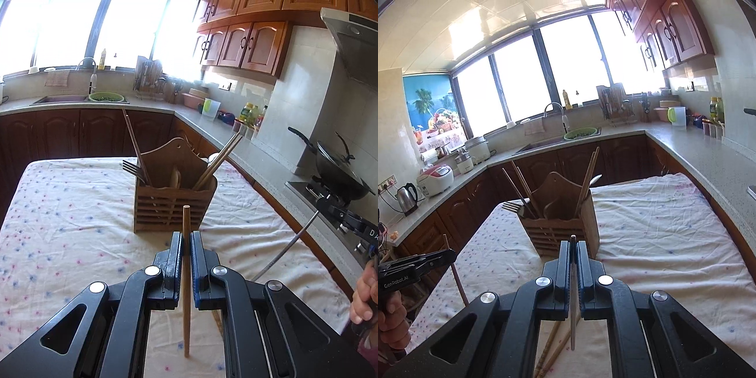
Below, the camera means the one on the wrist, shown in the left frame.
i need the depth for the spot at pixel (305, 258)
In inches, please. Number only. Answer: 16.3
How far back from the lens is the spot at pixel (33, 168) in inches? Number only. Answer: 15.9
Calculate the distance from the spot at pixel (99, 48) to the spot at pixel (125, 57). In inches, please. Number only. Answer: 12.3
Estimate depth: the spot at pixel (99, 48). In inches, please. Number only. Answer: 49.3
